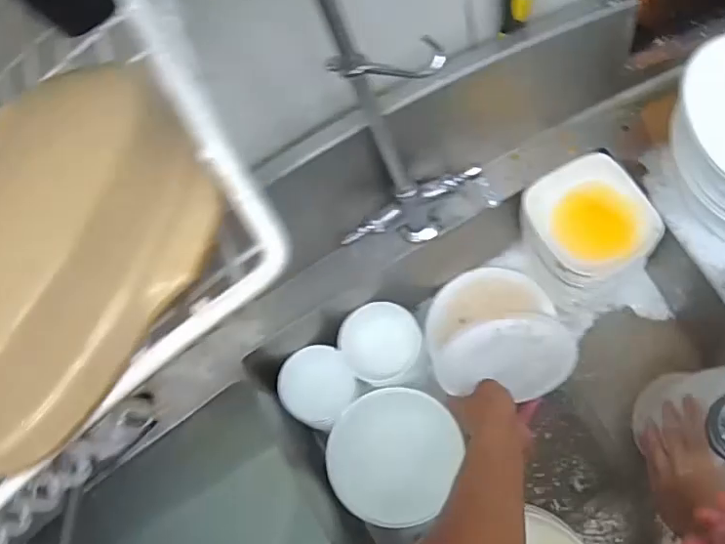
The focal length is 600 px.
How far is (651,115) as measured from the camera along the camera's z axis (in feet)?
2.42

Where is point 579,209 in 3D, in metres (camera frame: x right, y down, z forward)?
(0.281, -0.087, 0.754)

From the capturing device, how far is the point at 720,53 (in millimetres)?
568

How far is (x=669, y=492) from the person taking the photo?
541 mm

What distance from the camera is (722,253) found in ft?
2.08

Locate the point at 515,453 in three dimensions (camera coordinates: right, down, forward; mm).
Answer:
(154, 185, 580)

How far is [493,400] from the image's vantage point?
24.50 inches

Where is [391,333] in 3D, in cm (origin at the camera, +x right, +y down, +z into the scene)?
(3.9, 8.3, 80.9)

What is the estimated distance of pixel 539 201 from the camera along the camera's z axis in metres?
0.73

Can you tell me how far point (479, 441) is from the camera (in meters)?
0.57

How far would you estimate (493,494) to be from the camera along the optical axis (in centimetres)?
51.0

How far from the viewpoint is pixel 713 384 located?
587 mm
